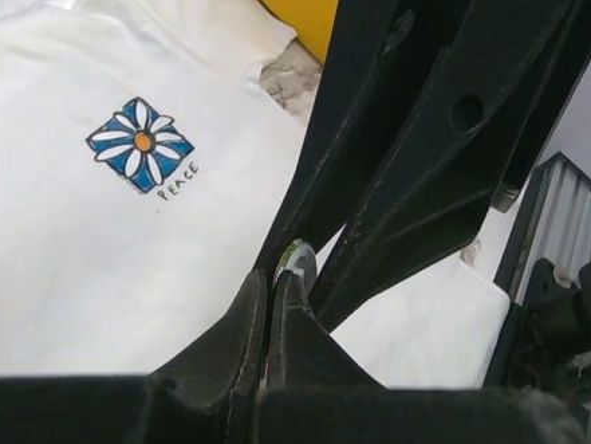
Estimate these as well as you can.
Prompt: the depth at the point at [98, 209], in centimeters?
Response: 41.5 cm

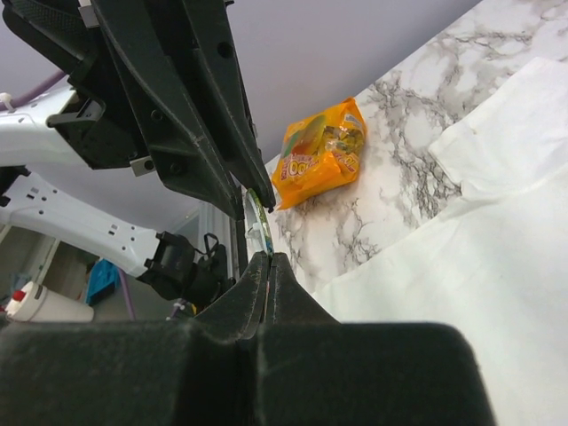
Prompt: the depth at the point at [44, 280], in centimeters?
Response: 218.4 cm

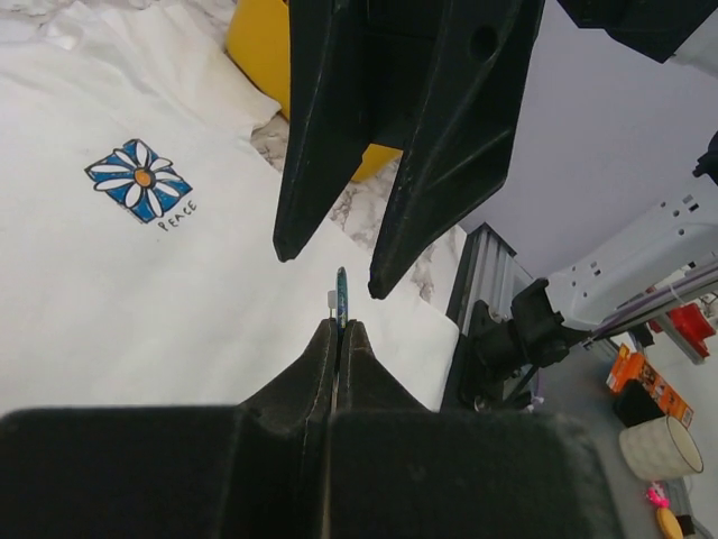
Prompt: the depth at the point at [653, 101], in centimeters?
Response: 64.7 cm

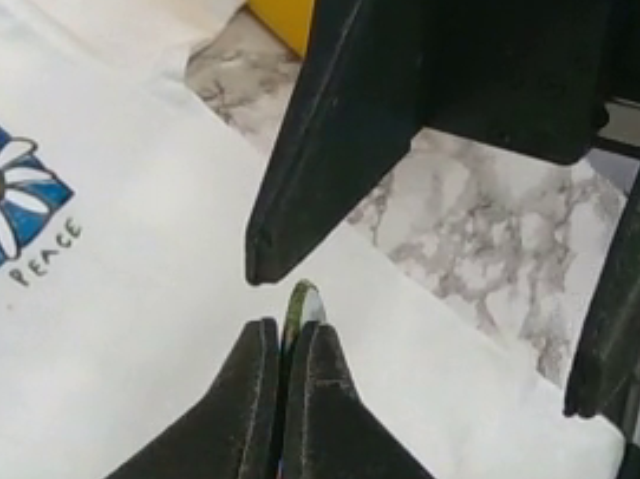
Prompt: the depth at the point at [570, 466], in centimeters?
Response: 57.2 cm

